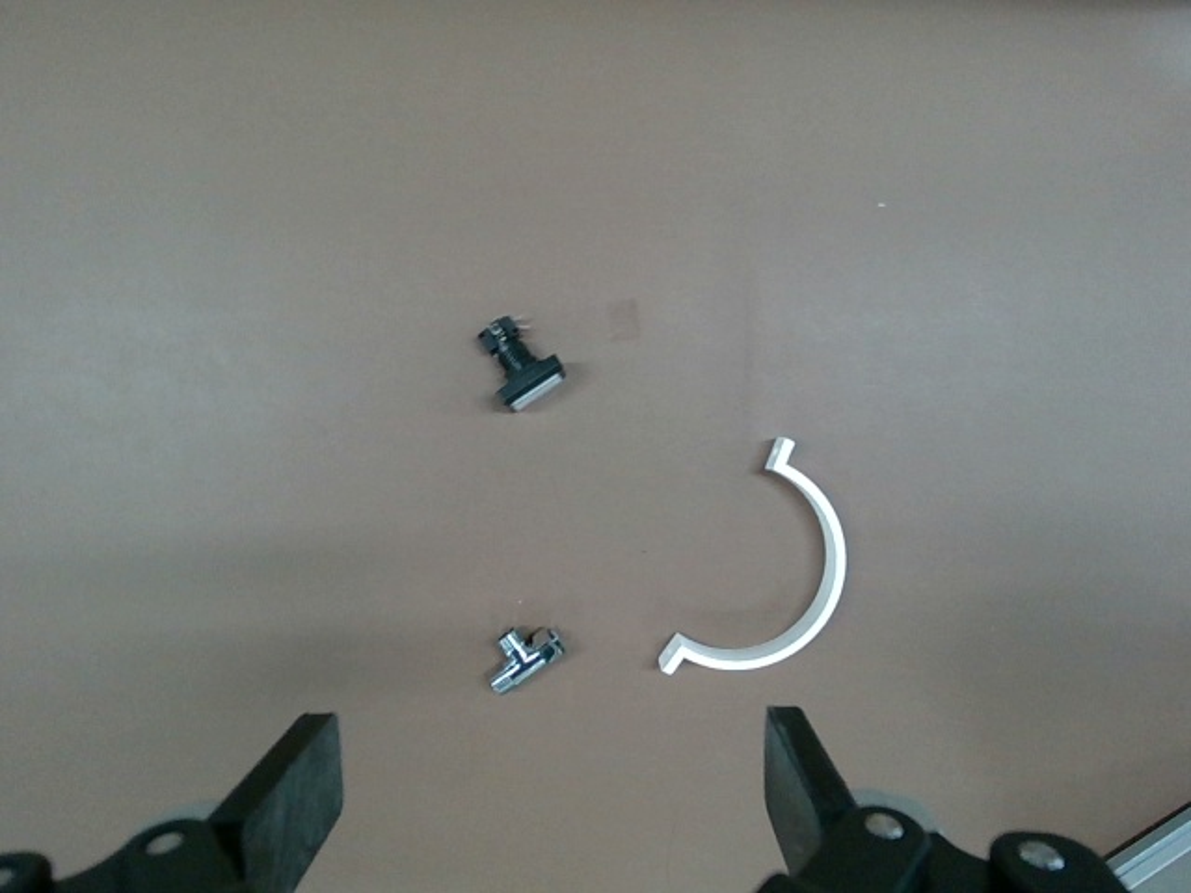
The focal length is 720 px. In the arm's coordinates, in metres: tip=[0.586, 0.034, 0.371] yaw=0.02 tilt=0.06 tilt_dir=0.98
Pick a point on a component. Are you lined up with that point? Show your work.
Component: at (531, 376)
Going straight down, the gripper lands at: (572, 517)
Gap right in the picture: about -0.026 m
Gap up in the picture: about 0.104 m
Picture right, in the arm's axes = (cos(yaw), sin(yaw)) = (cos(0.02), sin(0.02)) = (1.000, 0.020)
Picture up, in the arm's axes = (-sin(yaw), cos(yaw)) = (-0.020, 1.000)
Move = gap right * picture right + gap up * picture up = -0.026 * (1.000, 0.020) + 0.104 * (-0.020, 1.000) = (-0.028, 0.103) m
Goal = tip + move = (0.586, 0.034) + (-0.028, 0.103) = (0.558, 0.137) m
Length of the move = sqrt((-0.028)^2 + 0.103^2) = 0.107 m
Lined up (within 0.02 m)? 0.107 >= 0.02, so no
